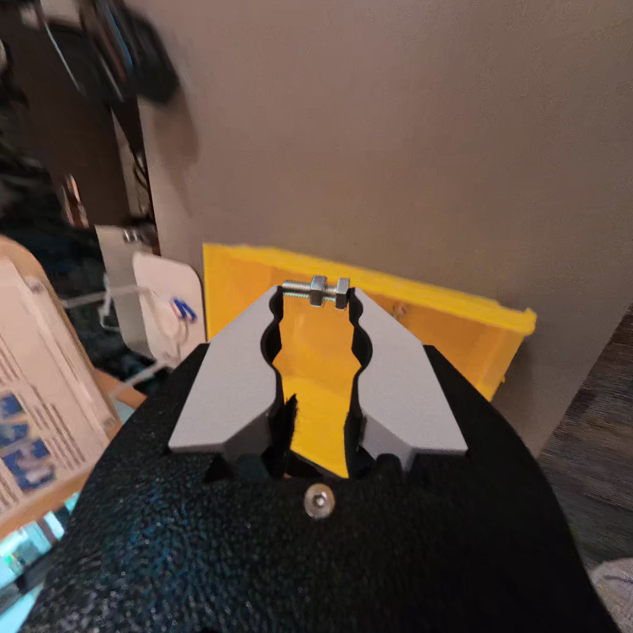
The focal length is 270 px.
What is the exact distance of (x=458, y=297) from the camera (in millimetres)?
238

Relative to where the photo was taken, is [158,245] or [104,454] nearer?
[104,454]

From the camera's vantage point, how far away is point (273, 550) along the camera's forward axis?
43 mm

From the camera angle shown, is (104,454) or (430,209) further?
(430,209)

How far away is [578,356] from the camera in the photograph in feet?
0.81

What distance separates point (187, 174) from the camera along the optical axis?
1.219 feet

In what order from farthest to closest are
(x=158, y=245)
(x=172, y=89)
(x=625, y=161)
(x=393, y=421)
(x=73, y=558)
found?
(x=158, y=245), (x=172, y=89), (x=625, y=161), (x=393, y=421), (x=73, y=558)

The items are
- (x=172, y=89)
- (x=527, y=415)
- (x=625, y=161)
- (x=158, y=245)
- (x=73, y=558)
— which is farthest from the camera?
(x=158, y=245)

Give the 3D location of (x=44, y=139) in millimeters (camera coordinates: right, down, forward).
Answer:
(-399, -260, 390)

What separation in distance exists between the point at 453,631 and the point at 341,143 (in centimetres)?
32.5

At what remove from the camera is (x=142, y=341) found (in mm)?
574

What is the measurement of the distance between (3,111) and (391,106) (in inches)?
100.43

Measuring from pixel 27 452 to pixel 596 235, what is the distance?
0.63m

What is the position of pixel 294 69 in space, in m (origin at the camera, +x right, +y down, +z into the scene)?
(-0.022, -0.250, 0.269)

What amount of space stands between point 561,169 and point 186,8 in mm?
416

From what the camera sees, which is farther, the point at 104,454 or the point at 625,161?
the point at 625,161

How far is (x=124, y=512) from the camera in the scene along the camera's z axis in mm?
51

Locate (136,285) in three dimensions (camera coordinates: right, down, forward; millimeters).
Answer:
(-349, -60, 514)

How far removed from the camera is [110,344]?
6.538 feet

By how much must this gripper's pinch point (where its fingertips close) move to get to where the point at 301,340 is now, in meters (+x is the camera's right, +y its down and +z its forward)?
(-0.021, 0.049, 0.226)

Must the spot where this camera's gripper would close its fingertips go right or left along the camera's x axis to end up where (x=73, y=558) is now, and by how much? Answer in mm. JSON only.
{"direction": "left", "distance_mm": 42}

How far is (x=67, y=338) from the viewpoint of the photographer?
13.32 inches

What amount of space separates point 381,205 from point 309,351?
8.32 inches

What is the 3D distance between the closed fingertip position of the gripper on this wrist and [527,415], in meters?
0.29

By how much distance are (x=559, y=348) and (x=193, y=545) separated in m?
0.33

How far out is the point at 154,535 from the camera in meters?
0.04

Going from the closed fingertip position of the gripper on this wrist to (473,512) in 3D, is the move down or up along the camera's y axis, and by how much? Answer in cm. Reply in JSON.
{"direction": "down", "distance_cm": 5.3}
